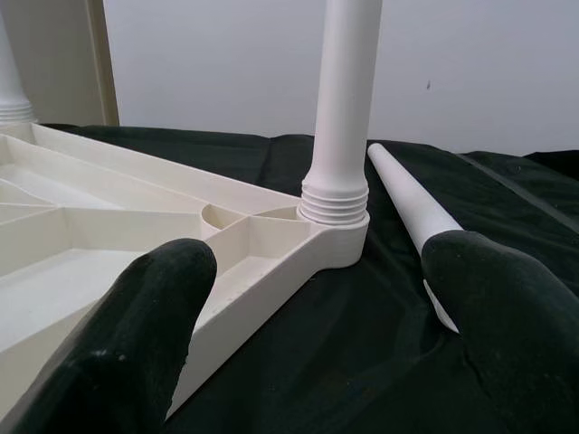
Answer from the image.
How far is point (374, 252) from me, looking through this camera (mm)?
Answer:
That's 267 mm.
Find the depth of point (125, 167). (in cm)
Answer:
35.1 cm, roughly.
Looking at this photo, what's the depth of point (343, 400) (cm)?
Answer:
Depth: 15.1 cm.
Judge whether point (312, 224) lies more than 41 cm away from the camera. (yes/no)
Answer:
No
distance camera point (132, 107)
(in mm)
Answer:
It's roughly 626 mm from the lens.
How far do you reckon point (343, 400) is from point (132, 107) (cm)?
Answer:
Looks like 61.6 cm.
